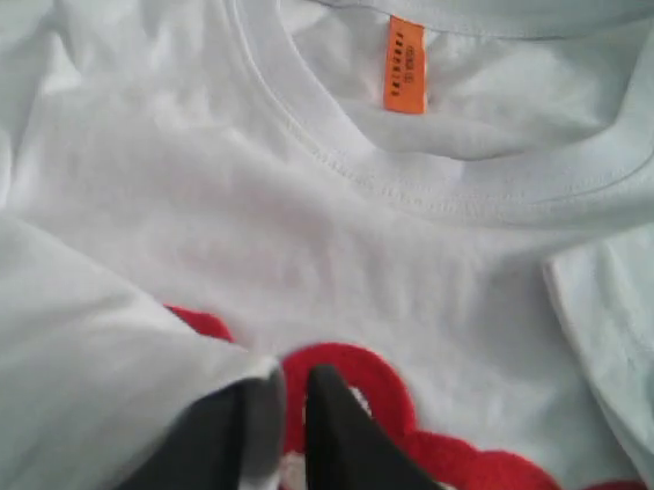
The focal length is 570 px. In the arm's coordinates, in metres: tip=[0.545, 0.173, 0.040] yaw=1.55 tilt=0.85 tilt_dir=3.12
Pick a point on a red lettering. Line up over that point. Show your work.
Red lettering: at (376, 382)
Where the gripper would land: (274, 432)
Error right in the image ≈ 0.028 m
Error up in the image ≈ 0.014 m
Image right, in the arm's axes = (cos(yaw), sin(yaw)) = (cos(1.55), sin(1.55)) = (0.021, 1.000)
Image up, in the arm's axes = (-sin(yaw), cos(yaw)) = (-1.000, 0.021)
Move = error right × image right + error up × image up = 0.028 × (0.021, 1.000) + 0.014 × (-1.000, 0.021) = (-0.013, 0.028) m
New position = tip + move = (0.545, 0.173) + (-0.013, 0.028) = (0.532, 0.201) m
Distance to move = √((-0.013)² + 0.028²) = 0.031 m
Lined up before the move (within 0.02 m)? 0.031 ≥ 0.02, so no
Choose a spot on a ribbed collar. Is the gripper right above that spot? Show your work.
Ribbed collar: at (435, 173)
Where the gripper would land: (274, 432)
Error right in the image ≈ 0.051 m
Error up in the image ≈ 0.084 m
Image right, in the arm's axes = (cos(yaw), sin(yaw)) = (cos(1.55), sin(1.55)) = (0.021, 1.000)
Image up, in the arm's axes = (-sin(yaw), cos(yaw)) = (-1.000, 0.021)
Move = error right × image right + error up × image up = 0.051 × (0.021, 1.000) + 0.084 × (-1.000, 0.021) = (-0.083, 0.053) m
New position = tip + move = (0.545, 0.173) + (-0.083, 0.053) = (0.462, 0.226) m
Distance to move = √((-0.083)² + 0.053²) = 0.098 m
Lined up (within 0.02 m)? 0.098 ≥ 0.02, so no
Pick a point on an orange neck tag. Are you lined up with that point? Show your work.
Orange neck tag: at (405, 64)
Where the gripper would land: (274, 432)
Error right in the image ≈ 0.047 m
Error up in the image ≈ 0.136 m
Image right, in the arm's axes = (cos(yaw), sin(yaw)) = (cos(1.55), sin(1.55)) = (0.021, 1.000)
Image up, in the arm's axes = (-sin(yaw), cos(yaw)) = (-1.000, 0.021)
Move = error right × image right + error up × image up = 0.047 × (0.021, 1.000) + 0.136 × (-1.000, 0.021) = (-0.135, 0.050) m
New position = tip + move = (0.545, 0.173) + (-0.135, 0.050) = (0.410, 0.223) m
Distance to move = √((-0.135)² + 0.050²) = 0.144 m
Lined up (within 0.02 m)? 0.144 ≥ 0.02, so no
